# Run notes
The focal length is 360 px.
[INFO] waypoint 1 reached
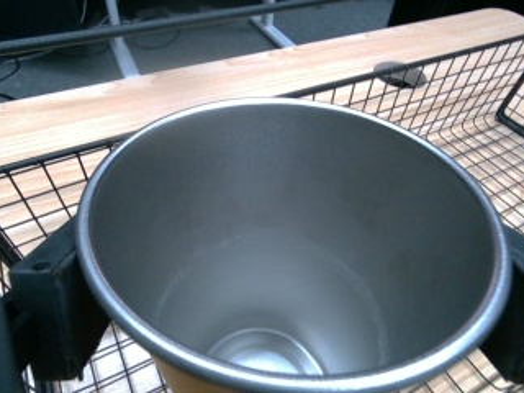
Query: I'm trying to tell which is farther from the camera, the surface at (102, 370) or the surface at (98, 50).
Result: The surface at (98, 50).
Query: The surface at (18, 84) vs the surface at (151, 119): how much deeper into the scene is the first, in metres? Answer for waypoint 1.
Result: ~1.065 meters.
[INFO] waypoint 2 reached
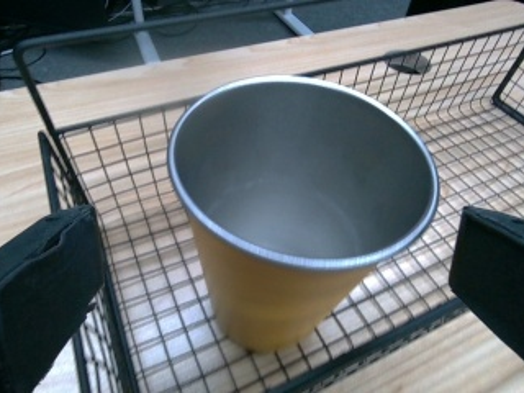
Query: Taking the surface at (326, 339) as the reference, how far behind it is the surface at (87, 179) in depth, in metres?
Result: ~0.056 meters.
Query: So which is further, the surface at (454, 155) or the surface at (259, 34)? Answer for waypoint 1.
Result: The surface at (259, 34).
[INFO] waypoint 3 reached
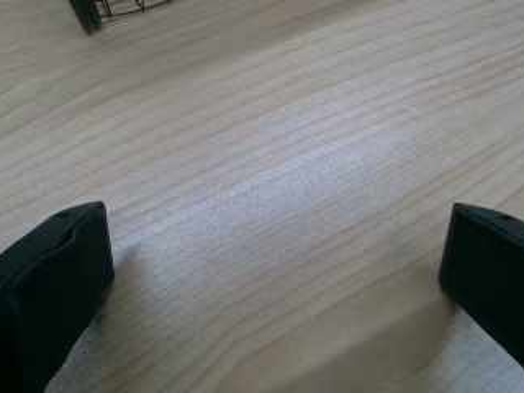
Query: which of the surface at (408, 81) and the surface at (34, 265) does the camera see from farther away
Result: The surface at (408, 81).
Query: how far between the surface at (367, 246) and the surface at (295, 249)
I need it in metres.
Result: ~0.021 meters.
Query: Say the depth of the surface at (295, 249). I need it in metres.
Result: ~0.103 meters.
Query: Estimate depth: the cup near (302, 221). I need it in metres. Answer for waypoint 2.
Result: ~0.187 meters.
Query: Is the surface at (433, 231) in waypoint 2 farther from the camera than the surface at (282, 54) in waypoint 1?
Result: Nope.
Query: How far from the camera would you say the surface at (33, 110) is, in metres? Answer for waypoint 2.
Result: ~0.289 meters.
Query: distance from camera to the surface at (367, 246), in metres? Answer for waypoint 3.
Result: ~0.104 meters.
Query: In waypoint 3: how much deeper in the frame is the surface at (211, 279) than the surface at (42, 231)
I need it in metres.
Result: ~0.029 meters.
